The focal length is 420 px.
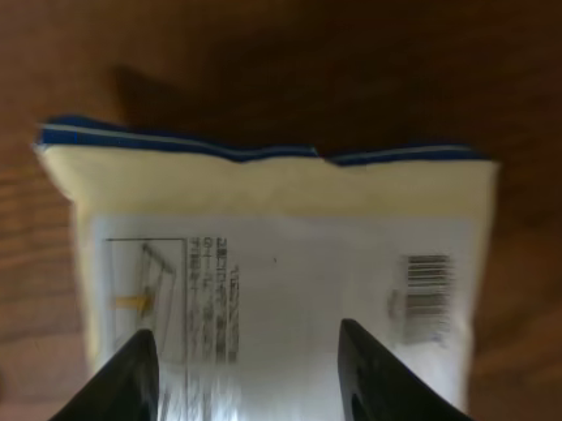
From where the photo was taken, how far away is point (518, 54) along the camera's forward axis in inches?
6.35

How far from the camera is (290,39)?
0.154 m

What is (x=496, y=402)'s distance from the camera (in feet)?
0.538

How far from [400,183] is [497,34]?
0.273 ft

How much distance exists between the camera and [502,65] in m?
0.161

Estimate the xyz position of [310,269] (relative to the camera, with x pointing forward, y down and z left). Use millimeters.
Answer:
(115, 16, -8)

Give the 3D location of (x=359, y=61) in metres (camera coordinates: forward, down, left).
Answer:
(0.156, -0.054, -0.028)

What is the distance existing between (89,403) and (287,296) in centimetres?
6.2

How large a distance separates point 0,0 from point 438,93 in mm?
163

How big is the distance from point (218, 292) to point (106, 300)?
2.9 cm

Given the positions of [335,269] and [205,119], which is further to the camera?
[205,119]

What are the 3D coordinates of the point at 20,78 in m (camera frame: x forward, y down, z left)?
(0.145, -0.048, 0.095)

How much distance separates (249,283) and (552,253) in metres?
0.119

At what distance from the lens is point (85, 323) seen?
0.489 ft

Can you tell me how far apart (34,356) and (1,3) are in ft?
0.429

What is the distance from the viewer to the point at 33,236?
0.481ft

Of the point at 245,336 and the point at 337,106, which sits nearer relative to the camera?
the point at 245,336

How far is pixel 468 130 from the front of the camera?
0.526 ft

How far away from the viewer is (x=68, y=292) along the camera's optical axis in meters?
0.148

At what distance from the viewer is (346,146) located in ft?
0.513
